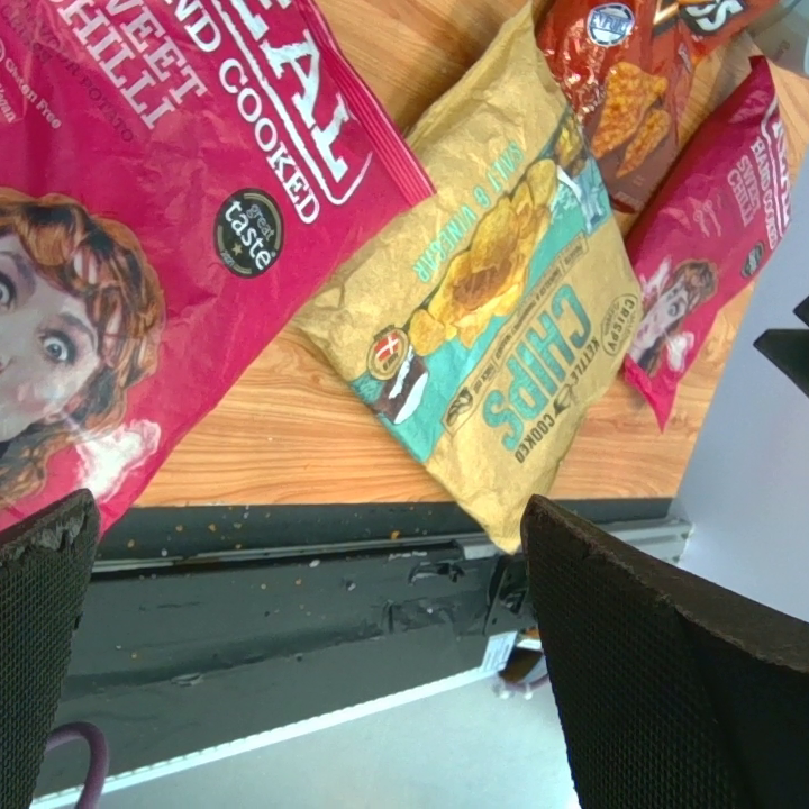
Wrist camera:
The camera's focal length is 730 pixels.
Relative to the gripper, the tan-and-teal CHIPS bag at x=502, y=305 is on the right.
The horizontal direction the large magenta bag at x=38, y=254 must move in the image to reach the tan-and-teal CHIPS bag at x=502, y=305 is right.
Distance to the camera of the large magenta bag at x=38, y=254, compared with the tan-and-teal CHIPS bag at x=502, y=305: closer.
